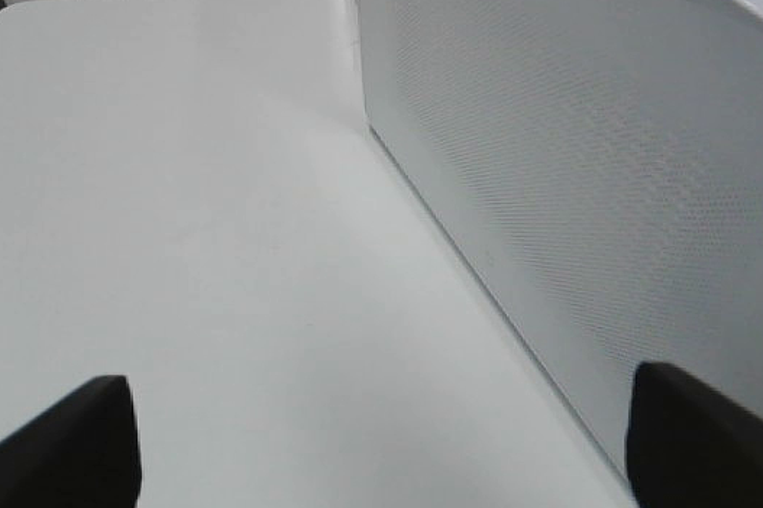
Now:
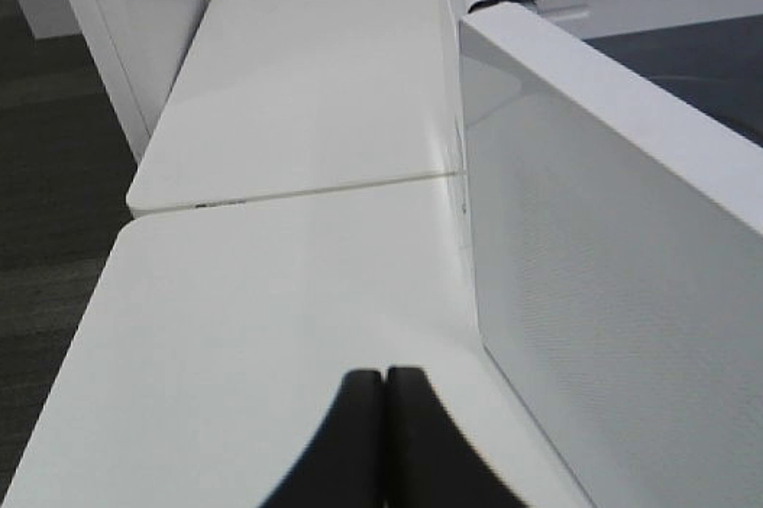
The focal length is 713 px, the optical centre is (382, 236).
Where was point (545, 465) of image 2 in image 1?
[417, 226]
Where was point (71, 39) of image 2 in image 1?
out of view
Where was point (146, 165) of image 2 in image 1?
out of view
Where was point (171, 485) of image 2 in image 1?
[58, 247]
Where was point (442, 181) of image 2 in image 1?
out of view
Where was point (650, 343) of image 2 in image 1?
[505, 67]
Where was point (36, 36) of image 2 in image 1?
out of view
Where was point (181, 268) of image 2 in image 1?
[61, 54]
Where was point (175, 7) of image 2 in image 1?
out of view
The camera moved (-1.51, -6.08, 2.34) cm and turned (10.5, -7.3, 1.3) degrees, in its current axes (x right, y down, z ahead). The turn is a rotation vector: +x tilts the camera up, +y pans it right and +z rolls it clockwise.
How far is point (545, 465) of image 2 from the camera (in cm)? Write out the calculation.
In image 1: (417, 226)
Lens distortion: small
Without the rotation = (417, 226) rotated by (-10.5, 7.3, -1.3) degrees = (512, 357)
Parallax in y = 357 - 465 = -108 px
Pixels from centre = 357 - 236 = 121 px
Depth = (focal length · move down - pixels from centre · move ahead) / parallax = (713 · (-6.08) - 121 · 2.34) / (-108) = (-4335.04 - 283.14) / (-108) = -4618.18 / (-108) = 42.8 cm
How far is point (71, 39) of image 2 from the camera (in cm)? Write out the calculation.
In image 1: out of view, so can't triangulate
Estimated depth ≈ 308.9 cm
